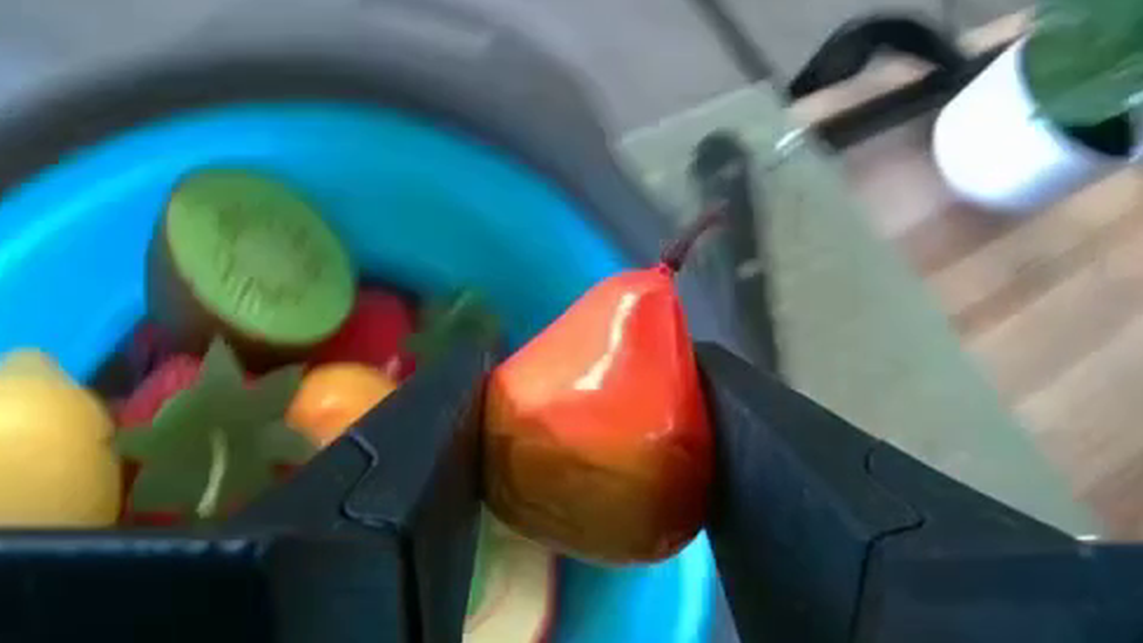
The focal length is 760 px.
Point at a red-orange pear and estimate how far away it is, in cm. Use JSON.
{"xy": [594, 409], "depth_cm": 8.5}
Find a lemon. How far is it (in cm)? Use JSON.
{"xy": [1, 461], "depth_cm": 13.6}
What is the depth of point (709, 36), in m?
1.749
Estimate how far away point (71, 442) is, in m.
0.144
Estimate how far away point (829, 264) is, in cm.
28.2
